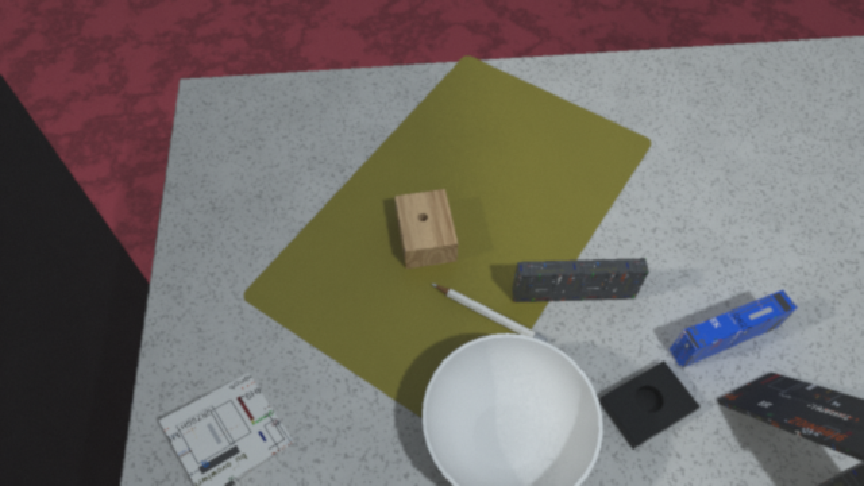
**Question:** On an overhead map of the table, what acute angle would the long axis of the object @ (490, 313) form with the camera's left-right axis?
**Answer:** 31 degrees

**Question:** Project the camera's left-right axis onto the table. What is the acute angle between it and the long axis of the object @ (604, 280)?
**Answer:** 2 degrees

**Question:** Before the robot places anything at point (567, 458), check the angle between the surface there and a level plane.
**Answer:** 50 degrees

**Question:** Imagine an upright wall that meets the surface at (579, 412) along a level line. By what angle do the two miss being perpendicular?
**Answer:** 63 degrees

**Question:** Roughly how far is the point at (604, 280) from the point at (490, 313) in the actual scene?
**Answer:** 11.6 centimetres

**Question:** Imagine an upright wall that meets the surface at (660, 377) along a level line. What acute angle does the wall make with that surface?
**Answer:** 90 degrees

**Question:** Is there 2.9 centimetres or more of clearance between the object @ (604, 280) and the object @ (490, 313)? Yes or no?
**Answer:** no

